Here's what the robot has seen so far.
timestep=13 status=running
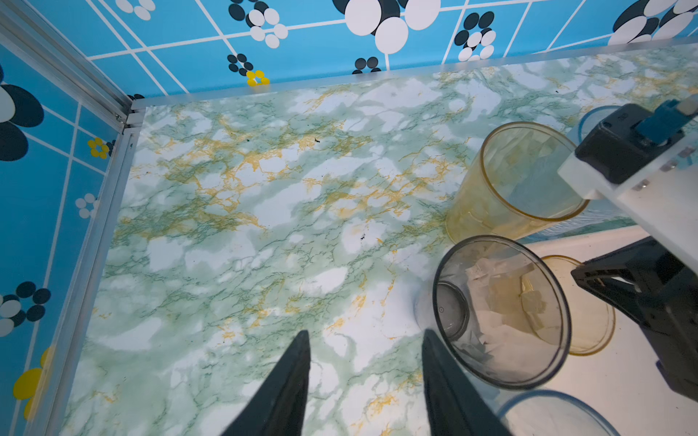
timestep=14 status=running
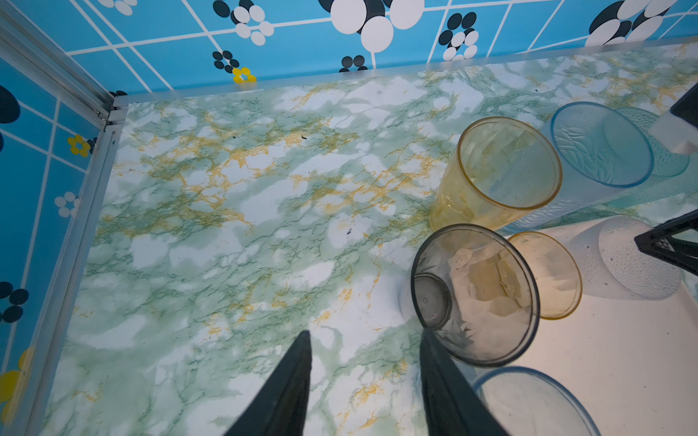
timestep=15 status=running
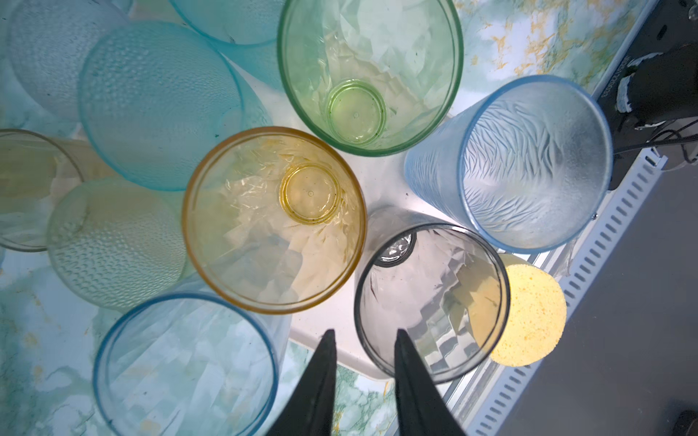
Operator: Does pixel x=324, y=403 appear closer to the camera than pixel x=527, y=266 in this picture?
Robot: yes
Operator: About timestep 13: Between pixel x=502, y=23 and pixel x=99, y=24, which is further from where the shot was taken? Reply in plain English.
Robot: When pixel x=99, y=24 and pixel x=502, y=23 are compared by camera distance, the farther is pixel x=502, y=23.
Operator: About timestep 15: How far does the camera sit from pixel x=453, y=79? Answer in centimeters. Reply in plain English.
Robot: The camera is separated from pixel x=453, y=79 by 11 centimetres.
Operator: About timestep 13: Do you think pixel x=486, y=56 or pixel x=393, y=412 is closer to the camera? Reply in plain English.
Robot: Depth-wise, of pixel x=486, y=56 and pixel x=393, y=412, the nearer is pixel x=393, y=412.
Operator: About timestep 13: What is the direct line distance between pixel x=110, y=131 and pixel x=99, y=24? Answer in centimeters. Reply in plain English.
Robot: Taking depth into account, pixel x=110, y=131 and pixel x=99, y=24 are 16 centimetres apart.
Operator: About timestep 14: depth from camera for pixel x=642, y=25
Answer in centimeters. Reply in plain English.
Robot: The estimated depth of pixel x=642, y=25 from the camera is 48 centimetres.
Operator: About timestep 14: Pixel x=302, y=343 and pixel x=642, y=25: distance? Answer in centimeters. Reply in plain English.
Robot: Taking depth into account, pixel x=302, y=343 and pixel x=642, y=25 are 79 centimetres apart.
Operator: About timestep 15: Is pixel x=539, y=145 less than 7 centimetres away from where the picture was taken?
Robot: no
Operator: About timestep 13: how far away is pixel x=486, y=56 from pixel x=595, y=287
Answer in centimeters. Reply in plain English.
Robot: Taking depth into account, pixel x=595, y=287 and pixel x=486, y=56 are 41 centimetres apart.
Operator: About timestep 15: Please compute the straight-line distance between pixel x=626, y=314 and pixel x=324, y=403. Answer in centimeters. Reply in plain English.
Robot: The vector from pixel x=626, y=314 to pixel x=324, y=403 has a length of 42 centimetres.
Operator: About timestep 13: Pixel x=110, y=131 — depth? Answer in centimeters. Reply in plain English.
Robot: The photo places pixel x=110, y=131 at a depth of 41 centimetres.
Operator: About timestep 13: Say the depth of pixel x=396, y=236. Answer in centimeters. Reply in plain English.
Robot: Pixel x=396, y=236 has a depth from the camera of 31 centimetres.
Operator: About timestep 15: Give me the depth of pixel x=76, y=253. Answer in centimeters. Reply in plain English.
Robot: The camera is separated from pixel x=76, y=253 by 14 centimetres.
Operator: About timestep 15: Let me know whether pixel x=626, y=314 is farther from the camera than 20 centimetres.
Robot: yes
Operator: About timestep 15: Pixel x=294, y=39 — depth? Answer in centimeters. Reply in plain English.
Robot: Along the camera's viewing axis, pixel x=294, y=39 is 11 centimetres out.
